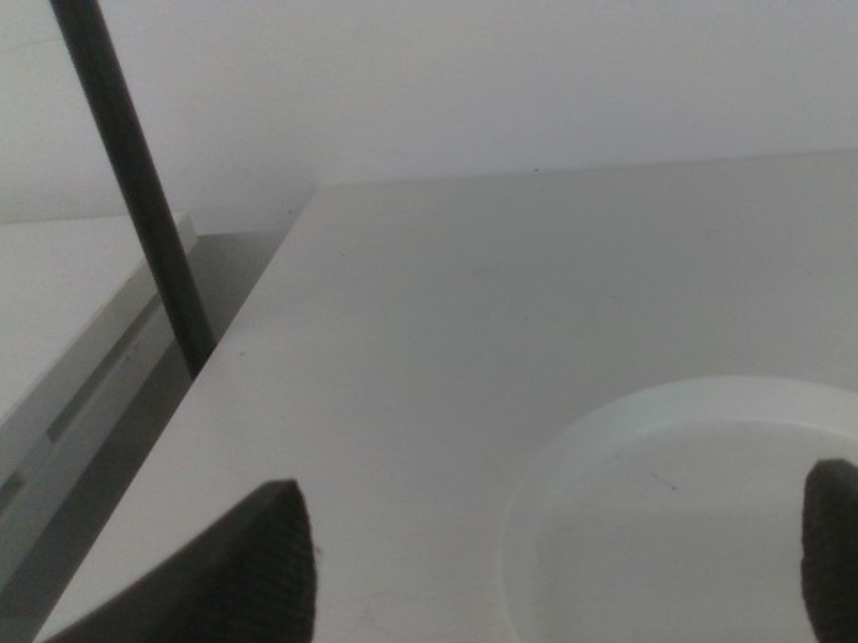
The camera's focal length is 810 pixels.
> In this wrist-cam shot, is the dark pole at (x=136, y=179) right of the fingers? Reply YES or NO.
NO
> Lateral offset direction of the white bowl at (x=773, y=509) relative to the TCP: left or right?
right
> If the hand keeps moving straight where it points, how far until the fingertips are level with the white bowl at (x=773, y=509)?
approximately 0.162 meters
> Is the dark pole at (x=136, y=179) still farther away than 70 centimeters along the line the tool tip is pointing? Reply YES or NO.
NO
